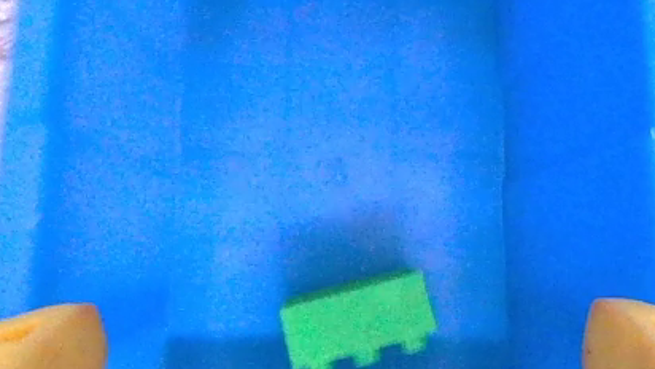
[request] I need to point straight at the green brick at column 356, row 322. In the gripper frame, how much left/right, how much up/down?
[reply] Shift 0.6 centimeters to the right and 7.7 centimeters down.
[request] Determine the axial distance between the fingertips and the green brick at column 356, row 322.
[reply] Close to 8.1 centimeters.
